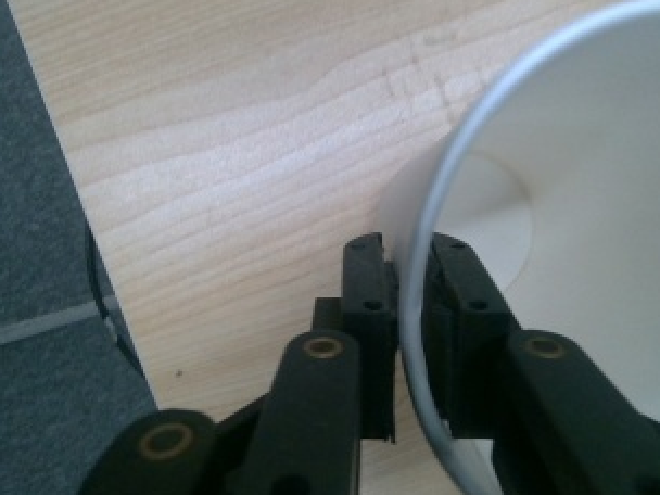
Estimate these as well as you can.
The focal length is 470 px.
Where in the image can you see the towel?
Not in view

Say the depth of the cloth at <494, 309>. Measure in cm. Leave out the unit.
No cloth in view

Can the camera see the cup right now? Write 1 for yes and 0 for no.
1

